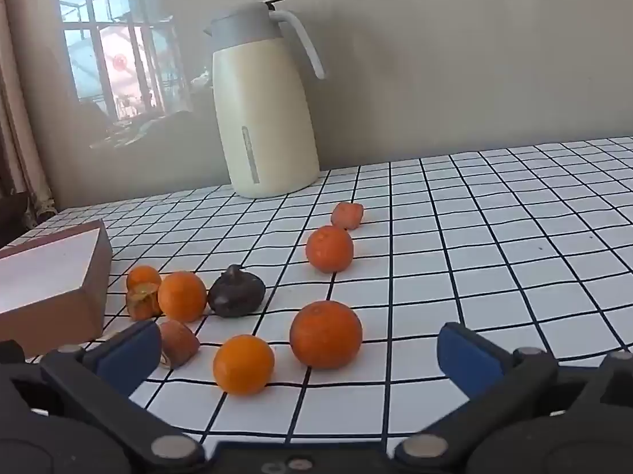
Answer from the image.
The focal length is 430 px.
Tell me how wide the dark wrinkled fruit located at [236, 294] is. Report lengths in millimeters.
Around 39 mm, I'd say.
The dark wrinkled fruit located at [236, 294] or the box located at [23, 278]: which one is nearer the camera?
The dark wrinkled fruit is the nearer one.
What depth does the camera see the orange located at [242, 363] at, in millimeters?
About 221 mm from the camera.
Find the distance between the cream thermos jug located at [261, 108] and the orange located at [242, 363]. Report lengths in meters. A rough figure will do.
Roughly 0.40 m in a straight line.
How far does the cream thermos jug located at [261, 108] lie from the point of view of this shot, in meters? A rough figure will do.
Approximately 0.55 m.
